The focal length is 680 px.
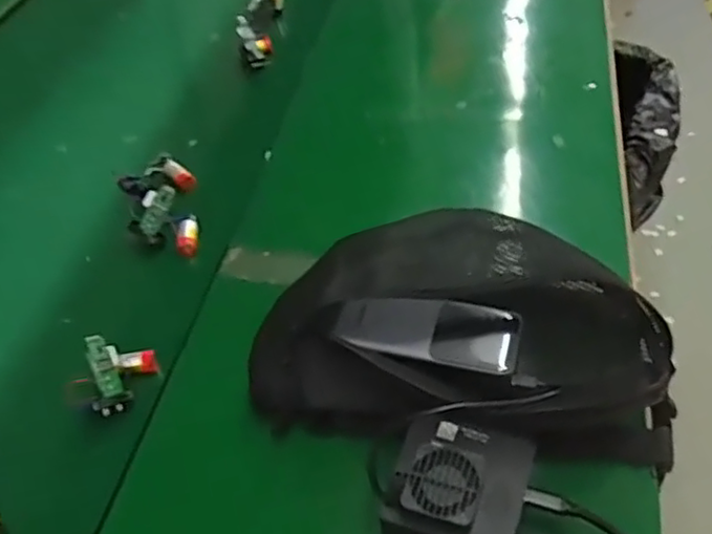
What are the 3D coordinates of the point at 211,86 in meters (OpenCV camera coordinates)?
(-0.162, -0.205, 0.791)

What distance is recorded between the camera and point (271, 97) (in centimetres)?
78.2

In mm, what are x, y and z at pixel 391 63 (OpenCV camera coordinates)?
(64, -359, 1199)

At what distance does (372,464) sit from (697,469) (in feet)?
3.227

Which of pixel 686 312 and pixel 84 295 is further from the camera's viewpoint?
pixel 686 312

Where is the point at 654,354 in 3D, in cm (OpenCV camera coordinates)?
(21.5, 6.3, 47.5)

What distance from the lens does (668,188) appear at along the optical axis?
1.656 meters

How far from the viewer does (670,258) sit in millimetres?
1495

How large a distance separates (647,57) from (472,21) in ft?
0.996

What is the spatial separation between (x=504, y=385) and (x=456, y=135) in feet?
2.831

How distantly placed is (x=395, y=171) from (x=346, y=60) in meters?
0.214

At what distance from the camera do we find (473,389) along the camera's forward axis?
456 mm

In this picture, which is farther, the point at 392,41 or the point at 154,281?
the point at 392,41

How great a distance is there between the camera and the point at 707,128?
1.775 m

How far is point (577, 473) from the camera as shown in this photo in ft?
1.418

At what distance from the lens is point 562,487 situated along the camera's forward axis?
42.8 centimetres

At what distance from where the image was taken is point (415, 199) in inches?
49.98

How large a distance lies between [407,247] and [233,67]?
1.425ft

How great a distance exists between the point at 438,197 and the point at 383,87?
0.224 m

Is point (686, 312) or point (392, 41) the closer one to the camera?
point (392, 41)

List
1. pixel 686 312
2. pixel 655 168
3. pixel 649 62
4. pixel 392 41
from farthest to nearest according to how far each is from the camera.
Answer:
pixel 686 312 > pixel 392 41 > pixel 649 62 > pixel 655 168

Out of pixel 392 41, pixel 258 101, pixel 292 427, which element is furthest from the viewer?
pixel 392 41

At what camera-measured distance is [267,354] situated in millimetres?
463
